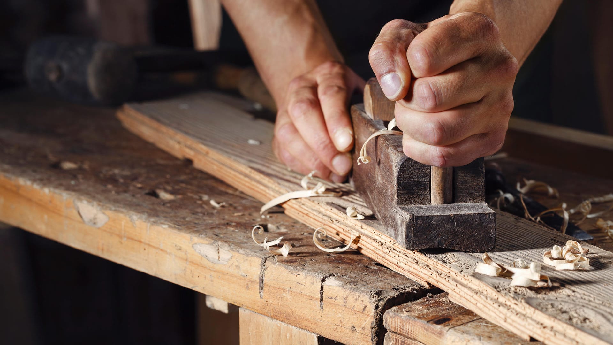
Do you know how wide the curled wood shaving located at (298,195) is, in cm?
1.6 centimeters
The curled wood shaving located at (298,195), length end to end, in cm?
6.9 centimeters
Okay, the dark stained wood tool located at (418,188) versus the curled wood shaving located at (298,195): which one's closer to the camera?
the dark stained wood tool
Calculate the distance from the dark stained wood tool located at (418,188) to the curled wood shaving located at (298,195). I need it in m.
0.142 meters
